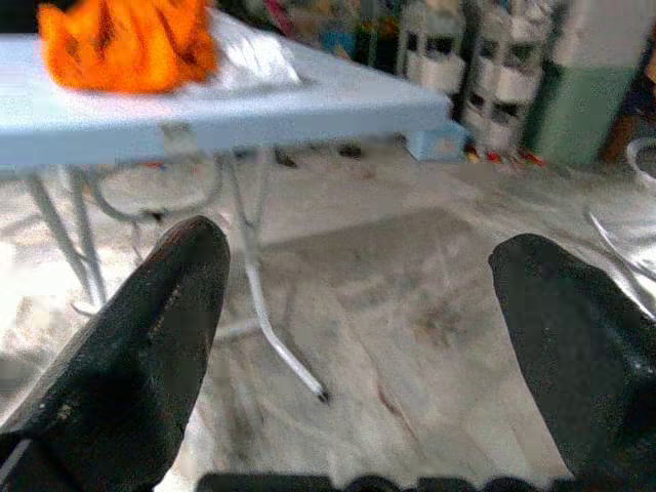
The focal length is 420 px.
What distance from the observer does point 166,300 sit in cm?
6.7

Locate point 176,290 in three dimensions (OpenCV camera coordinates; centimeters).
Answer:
(-2.5, 0.8, 7.1)

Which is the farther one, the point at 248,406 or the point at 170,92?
the point at 248,406

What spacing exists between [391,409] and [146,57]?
0.870m

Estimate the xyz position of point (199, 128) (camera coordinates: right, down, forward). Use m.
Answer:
(-0.136, -0.123, 0.445)

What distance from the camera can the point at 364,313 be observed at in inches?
49.14

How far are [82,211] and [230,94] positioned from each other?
0.516m

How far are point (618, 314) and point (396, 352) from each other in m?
1.111

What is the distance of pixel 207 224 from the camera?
0.095m

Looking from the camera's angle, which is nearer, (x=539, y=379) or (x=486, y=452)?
(x=539, y=379)

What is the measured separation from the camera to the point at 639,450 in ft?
0.203

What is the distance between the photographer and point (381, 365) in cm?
109.3

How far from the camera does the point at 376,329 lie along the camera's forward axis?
119.5 centimetres

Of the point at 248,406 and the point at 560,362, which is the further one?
the point at 248,406

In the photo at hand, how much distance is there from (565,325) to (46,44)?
27.80 inches

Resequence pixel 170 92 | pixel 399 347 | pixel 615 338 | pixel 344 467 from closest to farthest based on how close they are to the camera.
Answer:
pixel 615 338 < pixel 170 92 < pixel 344 467 < pixel 399 347

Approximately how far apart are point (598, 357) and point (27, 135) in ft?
1.554

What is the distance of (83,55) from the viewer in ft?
1.622

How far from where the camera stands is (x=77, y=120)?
41.2 centimetres

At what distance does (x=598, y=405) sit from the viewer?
65 millimetres

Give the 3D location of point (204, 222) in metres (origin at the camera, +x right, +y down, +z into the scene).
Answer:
(-0.028, -0.005, 0.096)

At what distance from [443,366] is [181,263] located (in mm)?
1118

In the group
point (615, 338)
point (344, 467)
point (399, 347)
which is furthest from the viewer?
point (399, 347)
